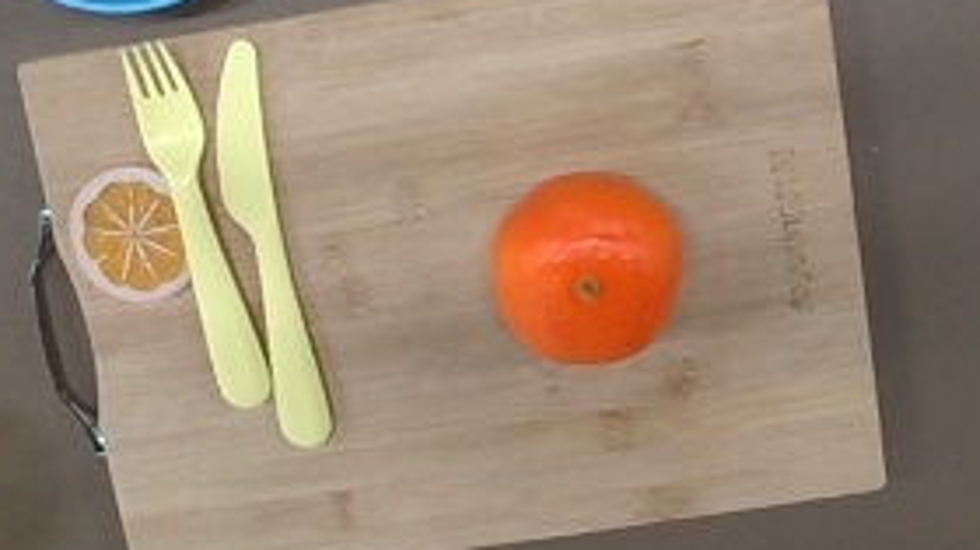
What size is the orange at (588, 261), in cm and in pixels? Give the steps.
Real span ~ 7.2 cm
Edges: (588, 173), (588, 362)
Span in pixels = 362 - 173 = 189 px
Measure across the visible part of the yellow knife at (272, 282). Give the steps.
Real span ~ 16.6 cm
Edges: (225, 57), (306, 445)
Span in pixels = sqrt((306 - 225)**2 + (445 - 57)**2) = 396 px
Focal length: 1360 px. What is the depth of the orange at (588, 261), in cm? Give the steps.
Depth = focal length * real span / span in pixels = 1360 * 7.2 / 189 = 51.8 cm
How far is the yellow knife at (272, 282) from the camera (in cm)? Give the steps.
Depth = focal length * real span / span in pixels = 1360 * 16.6 / 396 = 57.0 cm
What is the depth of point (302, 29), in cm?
54.8
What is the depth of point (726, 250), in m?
0.558
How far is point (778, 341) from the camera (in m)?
0.564
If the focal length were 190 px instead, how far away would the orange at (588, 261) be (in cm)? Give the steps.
Depth = focal length * real span / span in pixels = 190 * 7.2 / 189 = 7.2 cm
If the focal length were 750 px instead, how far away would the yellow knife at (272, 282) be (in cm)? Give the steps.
Depth = focal length * real span / span in pixels = 750 * 16.6 / 396 = 31.4 cm
